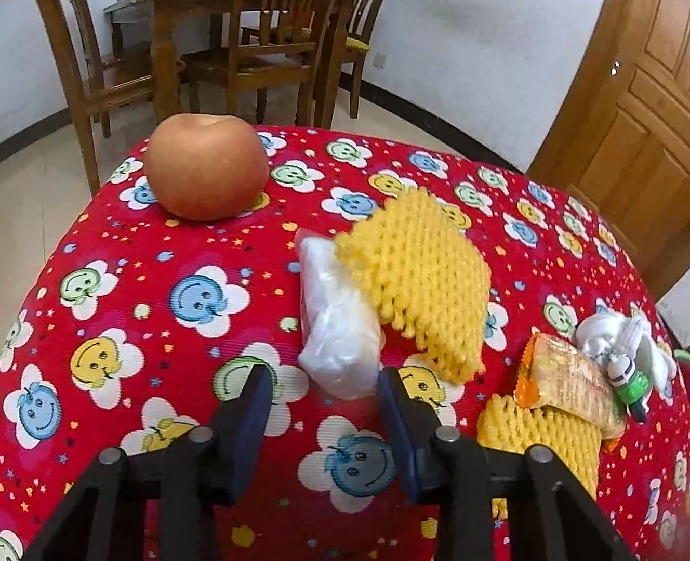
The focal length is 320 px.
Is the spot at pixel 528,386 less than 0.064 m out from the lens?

No.

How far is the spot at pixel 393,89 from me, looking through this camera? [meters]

Roughly 1.718 m.

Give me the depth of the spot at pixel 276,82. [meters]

Estimated at 0.919 m.

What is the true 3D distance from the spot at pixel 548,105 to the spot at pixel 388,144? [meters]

The distance is about 1.436 m.

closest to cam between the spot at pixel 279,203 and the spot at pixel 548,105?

Pretty sure it's the spot at pixel 279,203.

